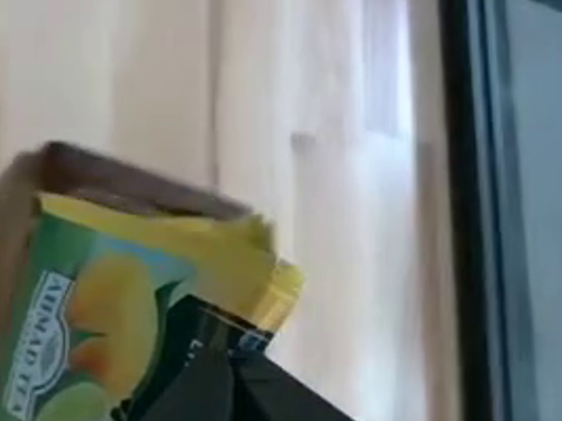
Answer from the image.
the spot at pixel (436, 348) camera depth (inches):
13.5
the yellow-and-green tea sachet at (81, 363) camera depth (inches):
5.2
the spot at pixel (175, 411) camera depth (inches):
3.1
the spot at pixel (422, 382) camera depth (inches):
13.1
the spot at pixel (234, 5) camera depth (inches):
12.6
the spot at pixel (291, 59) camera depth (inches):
13.1
